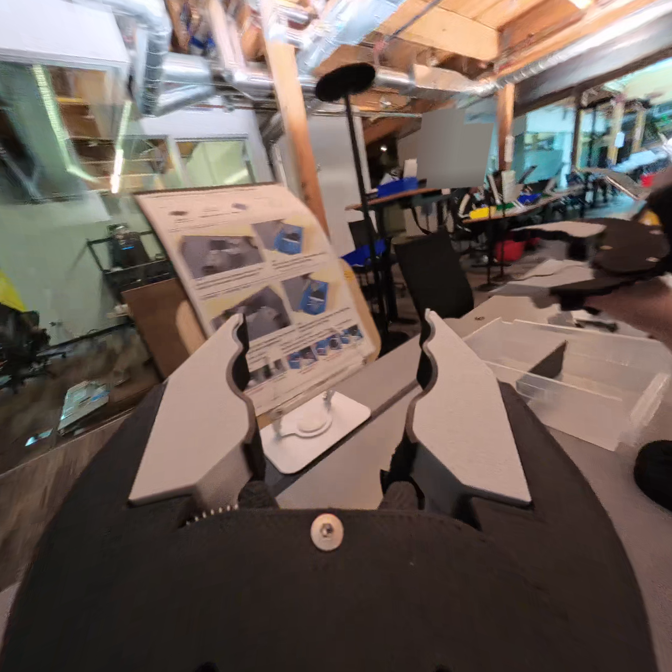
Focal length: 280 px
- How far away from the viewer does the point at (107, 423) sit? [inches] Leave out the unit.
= 90.8
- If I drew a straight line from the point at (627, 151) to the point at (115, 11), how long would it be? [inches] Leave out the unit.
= 289.6
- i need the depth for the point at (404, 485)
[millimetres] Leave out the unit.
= 61
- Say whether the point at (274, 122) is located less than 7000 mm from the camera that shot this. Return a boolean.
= true
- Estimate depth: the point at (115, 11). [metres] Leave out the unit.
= 1.801
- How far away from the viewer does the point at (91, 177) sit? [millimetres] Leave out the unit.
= 4764
